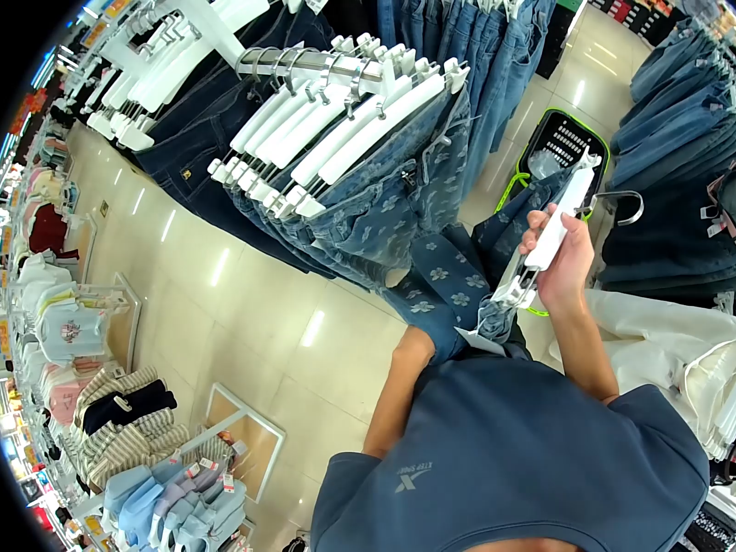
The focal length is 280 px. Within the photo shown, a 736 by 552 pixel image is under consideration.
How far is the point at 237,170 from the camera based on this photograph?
33.1 cm

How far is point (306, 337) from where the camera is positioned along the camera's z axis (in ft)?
5.204

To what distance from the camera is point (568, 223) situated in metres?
0.247

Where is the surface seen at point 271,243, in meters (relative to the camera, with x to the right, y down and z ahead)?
(-0.212, -0.072, 0.594)

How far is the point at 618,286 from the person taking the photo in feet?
3.394

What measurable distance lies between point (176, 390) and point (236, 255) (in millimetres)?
1290

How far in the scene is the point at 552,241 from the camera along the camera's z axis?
0.271 m

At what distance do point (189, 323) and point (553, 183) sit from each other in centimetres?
230.3

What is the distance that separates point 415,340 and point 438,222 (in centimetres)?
78.7

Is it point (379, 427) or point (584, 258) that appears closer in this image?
point (584, 258)

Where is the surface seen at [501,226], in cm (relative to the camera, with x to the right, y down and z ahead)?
(29.8, -11.6, 58.2)

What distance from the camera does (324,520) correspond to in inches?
8.11

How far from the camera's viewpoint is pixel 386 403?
41.8cm

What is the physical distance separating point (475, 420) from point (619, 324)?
0.863 metres

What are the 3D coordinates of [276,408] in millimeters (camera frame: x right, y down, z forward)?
(-614, 825, 1607)

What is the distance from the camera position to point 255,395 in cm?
163.6

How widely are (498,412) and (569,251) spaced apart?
0.196 m

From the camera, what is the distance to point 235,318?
1740 millimetres

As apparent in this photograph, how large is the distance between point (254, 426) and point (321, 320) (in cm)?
87.0
